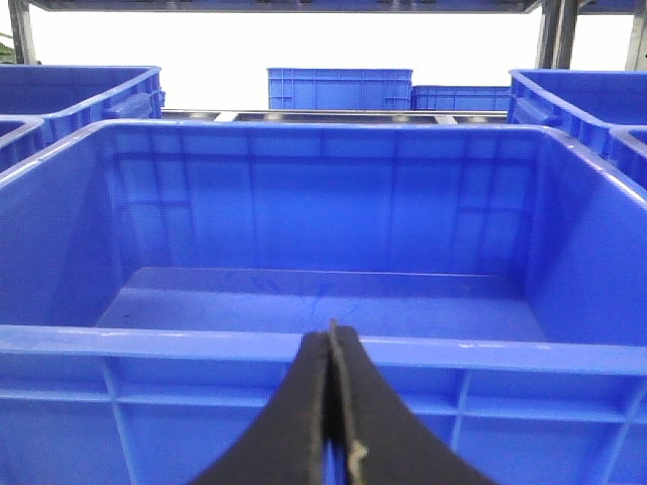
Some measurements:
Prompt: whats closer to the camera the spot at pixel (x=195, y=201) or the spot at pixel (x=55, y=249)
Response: It's the spot at pixel (x=55, y=249).

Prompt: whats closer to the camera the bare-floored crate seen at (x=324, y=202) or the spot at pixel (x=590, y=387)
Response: It's the spot at pixel (x=590, y=387).

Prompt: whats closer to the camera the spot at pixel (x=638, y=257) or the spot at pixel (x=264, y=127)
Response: It's the spot at pixel (x=638, y=257).

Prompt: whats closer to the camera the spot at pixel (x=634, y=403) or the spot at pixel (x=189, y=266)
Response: It's the spot at pixel (x=634, y=403).

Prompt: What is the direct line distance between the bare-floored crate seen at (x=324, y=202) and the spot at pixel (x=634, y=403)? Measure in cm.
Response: Approximately 34.0 centimetres.

